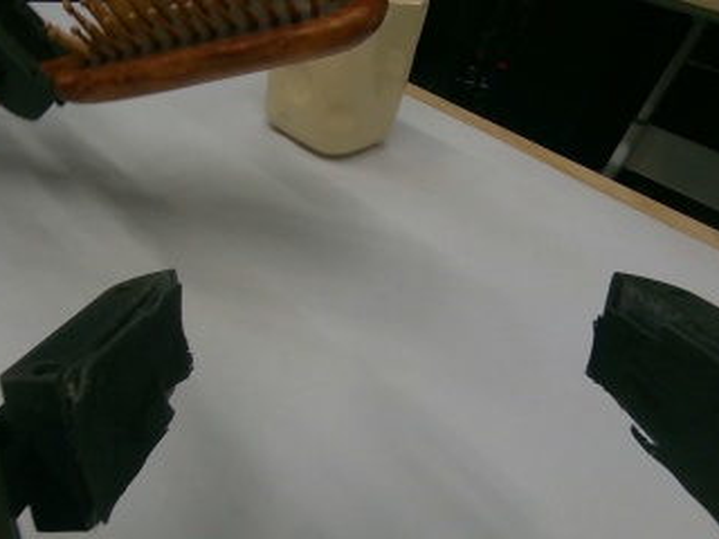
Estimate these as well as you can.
(1) What's the z-distance of the surface at 113,23 from the camera?
Solution: Close to 7.5 in.
(2) I want the one farther from the camera, the surface at 167,227 or the surface at 171,450.
Solution: The more distant is the surface at 167,227.
(3) Is the surface at 531,452 farther from the camera than the surface at 104,398, or is it the other way around?
Solution: Farther: the surface at 531,452
